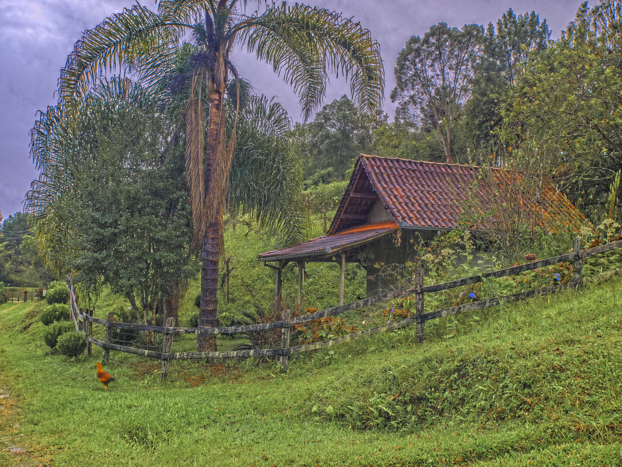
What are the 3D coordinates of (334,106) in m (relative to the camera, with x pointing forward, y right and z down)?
(38.55, 2.15, -11.92)

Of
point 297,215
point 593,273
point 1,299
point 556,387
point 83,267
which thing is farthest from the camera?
point 1,299

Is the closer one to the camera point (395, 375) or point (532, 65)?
point (395, 375)

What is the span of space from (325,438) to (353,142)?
117 feet

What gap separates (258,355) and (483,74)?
27.6 meters

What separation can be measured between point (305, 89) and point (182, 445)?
8.79 metres

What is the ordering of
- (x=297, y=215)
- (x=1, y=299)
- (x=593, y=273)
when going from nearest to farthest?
(x=593, y=273)
(x=297, y=215)
(x=1, y=299)

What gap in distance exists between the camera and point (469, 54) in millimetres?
30408

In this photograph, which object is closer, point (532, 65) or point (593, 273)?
point (593, 273)

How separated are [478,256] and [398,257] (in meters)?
2.06

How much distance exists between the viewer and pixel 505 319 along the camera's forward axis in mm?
6464

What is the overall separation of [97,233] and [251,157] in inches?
183

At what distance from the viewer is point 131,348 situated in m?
8.71

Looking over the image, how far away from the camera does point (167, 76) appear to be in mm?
11944

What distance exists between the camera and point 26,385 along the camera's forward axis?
24.9 feet

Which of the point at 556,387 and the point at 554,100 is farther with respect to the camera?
the point at 554,100

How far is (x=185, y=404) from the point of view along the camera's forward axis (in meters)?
6.15

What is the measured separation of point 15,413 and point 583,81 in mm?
15799

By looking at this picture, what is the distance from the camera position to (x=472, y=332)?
646cm

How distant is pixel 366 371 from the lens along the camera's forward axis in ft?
20.0

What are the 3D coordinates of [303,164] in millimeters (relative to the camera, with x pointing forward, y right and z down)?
(36776, -735, -6231)

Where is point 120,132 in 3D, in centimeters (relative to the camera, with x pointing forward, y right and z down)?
(1077, -508, -270)

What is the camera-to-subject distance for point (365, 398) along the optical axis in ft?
17.9
